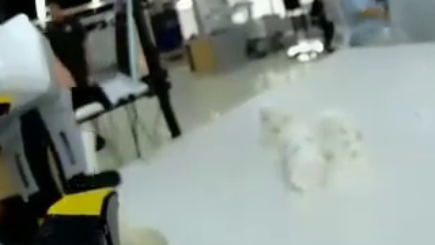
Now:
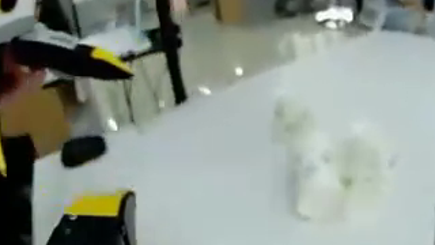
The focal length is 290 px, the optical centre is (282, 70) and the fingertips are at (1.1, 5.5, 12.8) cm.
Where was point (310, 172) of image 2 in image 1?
[296, 152]
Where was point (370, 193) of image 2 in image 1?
[350, 164]
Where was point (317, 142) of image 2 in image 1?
[299, 129]
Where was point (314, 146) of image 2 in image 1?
[297, 132]
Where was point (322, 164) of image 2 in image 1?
[306, 143]
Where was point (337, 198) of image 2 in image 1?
[322, 169]
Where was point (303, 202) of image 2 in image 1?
[293, 175]
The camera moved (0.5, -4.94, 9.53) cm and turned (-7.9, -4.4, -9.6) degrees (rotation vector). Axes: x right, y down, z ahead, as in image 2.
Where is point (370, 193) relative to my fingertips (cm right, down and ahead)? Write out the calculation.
Same point in image 1: (350, 164)
Lens distortion: too large to triangulate
Depth ≈ 31.9 cm
Right of the camera ≈ 10.7 cm
Down from the camera ≈ 15.0 cm
From the fingertips = (right, down, depth) - fingertips = (10.7, 15.0, 31.9) - (1.1, 5.5, 12.8) = (9.6, 9.5, 19.1) cm
Between the fingers? no
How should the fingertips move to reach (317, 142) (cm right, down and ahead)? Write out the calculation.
Same point in image 1: (299, 129)
Lens distortion: small
Without the rotation = (299, 129) rotated by (7.9, 4.4, 9.6) degrees = (314, 92)
Disparity in y = 92 - 142 = -50 px
Pixels from centre = 92 - 70 = 22 px
Depth = (focal length × move down - pixels from centre × move ahead) / disparity = (290 × (-4.94) - 22 × 9.53) / (-50) = (-1432.6 - 209.66) / (-50) = -1642.26 / (-50) = 32.8 cm
Right of the camera ≈ 4.0 cm
Down from the camera ≈ 8.3 cm
From the fingertips = (right, down, depth) - fingertips = (4.0, 8.3, 32.8) - (1.1, 5.5, 12.8) = (2.9, 2.8, 20.0) cm
Between the fingers? no
